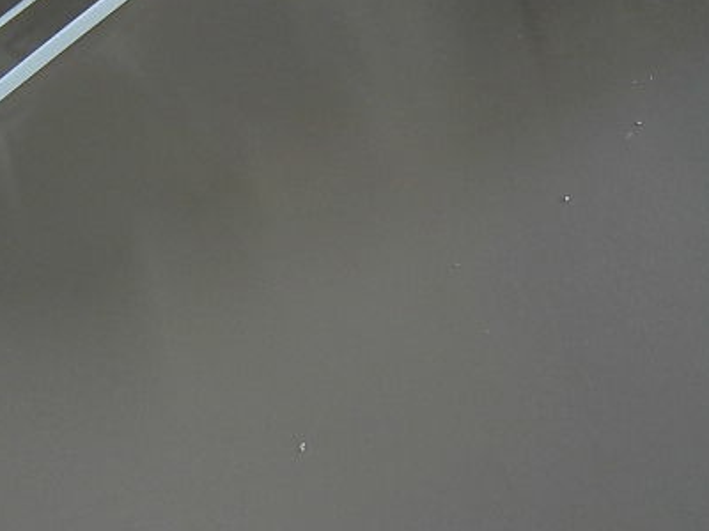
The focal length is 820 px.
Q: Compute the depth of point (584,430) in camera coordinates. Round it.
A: 39 cm
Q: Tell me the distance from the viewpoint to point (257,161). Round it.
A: 40 cm
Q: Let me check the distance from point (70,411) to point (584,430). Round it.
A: 25 cm
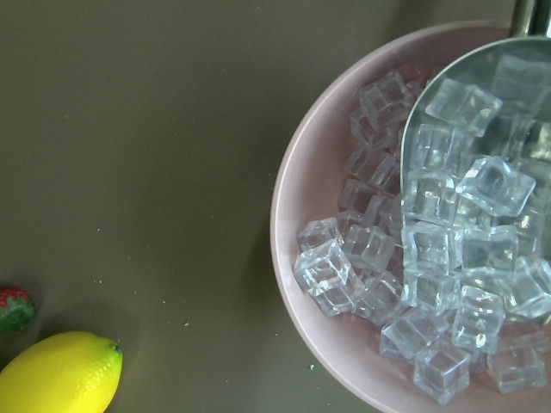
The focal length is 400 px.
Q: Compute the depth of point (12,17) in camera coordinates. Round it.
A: 30 cm
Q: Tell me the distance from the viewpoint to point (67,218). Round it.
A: 31 cm
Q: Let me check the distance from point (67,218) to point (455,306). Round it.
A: 28 cm
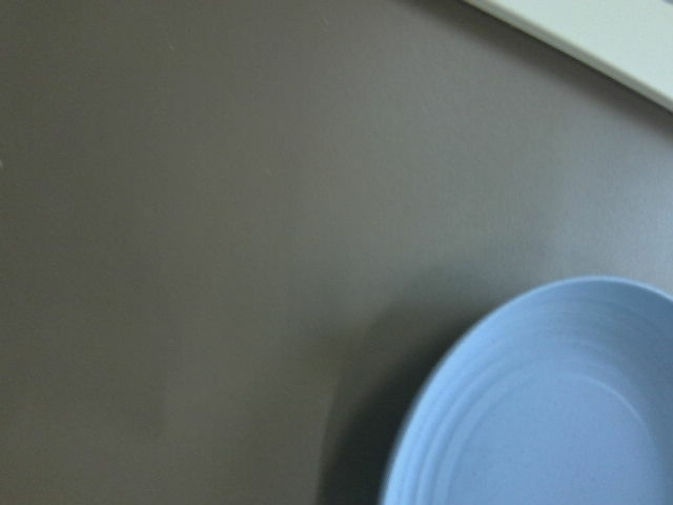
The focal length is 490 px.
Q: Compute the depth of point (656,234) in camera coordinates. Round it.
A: 27 cm
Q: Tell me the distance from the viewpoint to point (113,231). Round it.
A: 18 cm
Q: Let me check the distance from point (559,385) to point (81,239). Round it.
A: 22 cm
